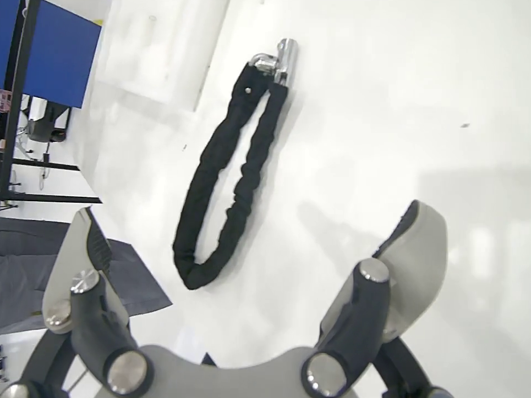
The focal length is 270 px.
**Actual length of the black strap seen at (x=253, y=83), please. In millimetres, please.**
About 263 mm

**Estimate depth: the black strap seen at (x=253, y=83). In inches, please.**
About 11 in

